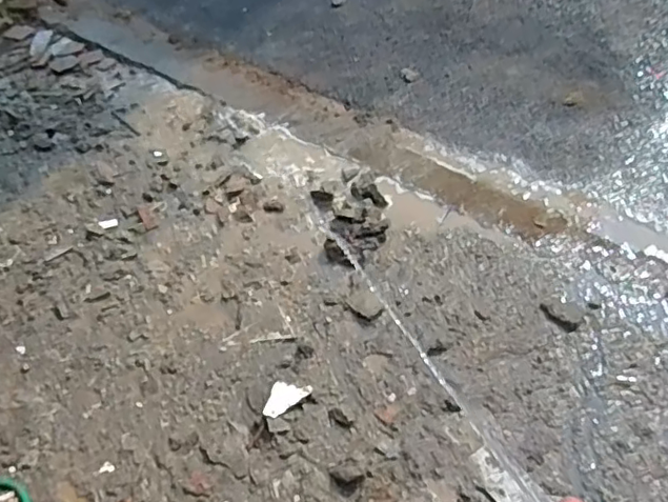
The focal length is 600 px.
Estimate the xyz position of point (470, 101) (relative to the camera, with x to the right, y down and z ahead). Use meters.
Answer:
(0.492, -0.537, 2.161)

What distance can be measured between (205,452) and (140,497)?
0.171 meters

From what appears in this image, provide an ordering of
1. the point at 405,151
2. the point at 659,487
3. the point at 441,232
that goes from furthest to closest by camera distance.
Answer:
the point at 405,151 > the point at 441,232 > the point at 659,487

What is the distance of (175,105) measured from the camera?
89.81 inches

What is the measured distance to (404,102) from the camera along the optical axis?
7.191 feet

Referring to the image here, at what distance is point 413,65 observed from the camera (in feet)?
7.539

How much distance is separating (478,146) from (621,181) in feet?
1.505

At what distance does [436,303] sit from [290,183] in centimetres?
64.4

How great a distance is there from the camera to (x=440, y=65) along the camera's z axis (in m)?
2.295

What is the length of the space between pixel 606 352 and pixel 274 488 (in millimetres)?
890

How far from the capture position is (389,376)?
5.004ft

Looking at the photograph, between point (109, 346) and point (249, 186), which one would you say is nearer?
point (109, 346)

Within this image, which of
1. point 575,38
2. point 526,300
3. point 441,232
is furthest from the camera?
point 575,38

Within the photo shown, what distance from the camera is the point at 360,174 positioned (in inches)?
77.41

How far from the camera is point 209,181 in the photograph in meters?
2.018

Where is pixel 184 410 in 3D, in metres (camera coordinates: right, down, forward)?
(-0.379, 0.406, 1.528)

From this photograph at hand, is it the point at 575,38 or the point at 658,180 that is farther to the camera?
the point at 575,38

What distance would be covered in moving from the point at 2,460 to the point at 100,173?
0.987 m

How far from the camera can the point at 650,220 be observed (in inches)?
70.97

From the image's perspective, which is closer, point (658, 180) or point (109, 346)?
point (109, 346)

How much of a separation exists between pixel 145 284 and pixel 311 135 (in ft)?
2.535

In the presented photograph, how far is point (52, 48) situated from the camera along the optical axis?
2.573 m

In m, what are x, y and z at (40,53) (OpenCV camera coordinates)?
(-1.252, -0.844, 2.563)
